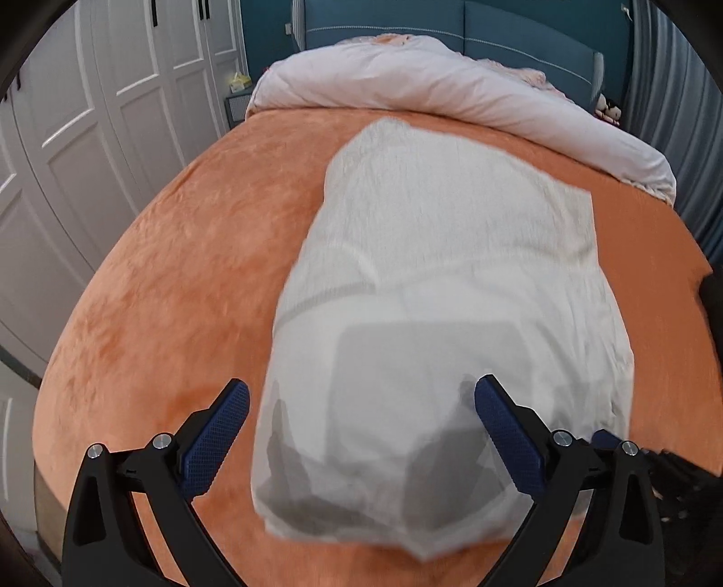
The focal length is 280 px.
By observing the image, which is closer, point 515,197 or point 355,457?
point 355,457

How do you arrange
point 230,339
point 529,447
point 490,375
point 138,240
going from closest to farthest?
point 529,447
point 490,375
point 230,339
point 138,240

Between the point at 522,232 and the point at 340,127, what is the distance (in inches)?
24.03

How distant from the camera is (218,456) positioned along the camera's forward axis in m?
0.08

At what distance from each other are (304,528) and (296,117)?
0.88 metres

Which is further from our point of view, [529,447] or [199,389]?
[199,389]

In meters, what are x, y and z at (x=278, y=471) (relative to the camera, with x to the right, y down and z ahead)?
(-0.041, 0.080, 0.110)

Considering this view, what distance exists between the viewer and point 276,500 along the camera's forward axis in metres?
0.11

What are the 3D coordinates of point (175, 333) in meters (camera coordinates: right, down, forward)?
(-0.198, 0.032, 0.243)

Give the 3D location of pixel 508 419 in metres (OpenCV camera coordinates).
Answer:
(0.050, 0.040, 0.081)

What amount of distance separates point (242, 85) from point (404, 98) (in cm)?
132.6

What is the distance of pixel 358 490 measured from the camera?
101 mm

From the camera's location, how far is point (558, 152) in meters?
0.62

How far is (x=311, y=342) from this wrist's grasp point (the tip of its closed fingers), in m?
0.03

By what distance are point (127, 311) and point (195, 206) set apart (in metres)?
0.22

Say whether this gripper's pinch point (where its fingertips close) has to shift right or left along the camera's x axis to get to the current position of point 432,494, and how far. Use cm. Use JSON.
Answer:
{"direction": "right", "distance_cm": 3.0}

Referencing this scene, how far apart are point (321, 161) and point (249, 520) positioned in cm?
53.0

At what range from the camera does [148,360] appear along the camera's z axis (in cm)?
22.0

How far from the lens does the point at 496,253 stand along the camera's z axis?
148 millimetres

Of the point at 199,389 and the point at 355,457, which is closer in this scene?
the point at 355,457

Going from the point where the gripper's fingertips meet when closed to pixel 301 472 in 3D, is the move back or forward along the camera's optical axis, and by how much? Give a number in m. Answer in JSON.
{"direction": "back", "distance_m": 0.023}

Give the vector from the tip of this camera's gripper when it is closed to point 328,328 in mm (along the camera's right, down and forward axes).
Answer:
(-18, -22, 6)

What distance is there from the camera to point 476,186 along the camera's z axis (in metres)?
0.17

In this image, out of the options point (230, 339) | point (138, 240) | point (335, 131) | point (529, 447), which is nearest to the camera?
point (529, 447)

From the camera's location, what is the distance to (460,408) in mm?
109

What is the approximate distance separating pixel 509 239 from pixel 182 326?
302 mm

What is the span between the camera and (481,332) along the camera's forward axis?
0.12 meters
